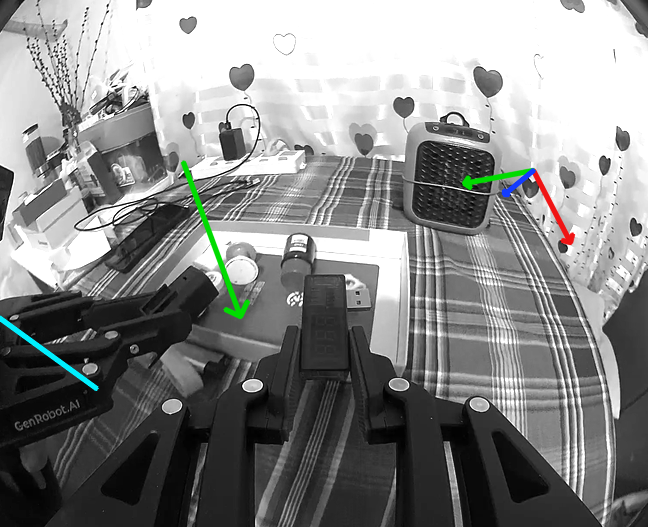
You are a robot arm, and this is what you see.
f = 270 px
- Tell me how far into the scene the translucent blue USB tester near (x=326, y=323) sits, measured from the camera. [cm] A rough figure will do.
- 12 cm.
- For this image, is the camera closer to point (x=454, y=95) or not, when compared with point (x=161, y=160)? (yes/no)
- Yes.
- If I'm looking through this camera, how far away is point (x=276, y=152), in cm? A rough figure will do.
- 51 cm.
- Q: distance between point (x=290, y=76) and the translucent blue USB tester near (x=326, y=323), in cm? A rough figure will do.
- 52 cm.
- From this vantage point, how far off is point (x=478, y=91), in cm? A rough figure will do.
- 38 cm.
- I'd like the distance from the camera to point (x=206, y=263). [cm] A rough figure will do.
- 26 cm.
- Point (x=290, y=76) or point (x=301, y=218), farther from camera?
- Point (x=290, y=76).
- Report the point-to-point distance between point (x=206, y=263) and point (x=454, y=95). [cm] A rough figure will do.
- 52 cm.
